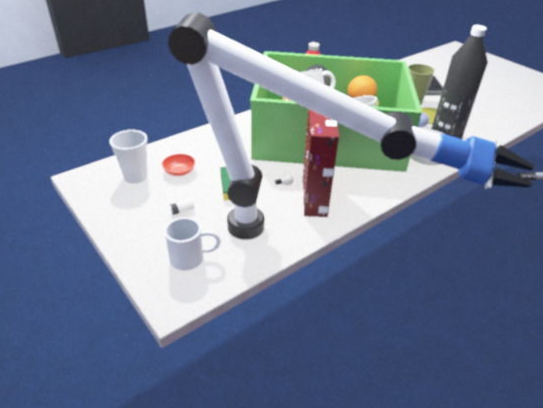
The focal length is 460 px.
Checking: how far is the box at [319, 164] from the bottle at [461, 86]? 49.1 cm
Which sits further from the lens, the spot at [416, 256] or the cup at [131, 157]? the spot at [416, 256]
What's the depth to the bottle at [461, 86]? 116.6 cm
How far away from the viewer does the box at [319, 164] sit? 94.5 cm
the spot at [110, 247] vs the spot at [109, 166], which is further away the spot at [109, 166]
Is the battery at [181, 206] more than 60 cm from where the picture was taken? yes
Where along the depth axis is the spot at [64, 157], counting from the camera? 228.6 cm
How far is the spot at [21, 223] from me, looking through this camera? 190.8 cm
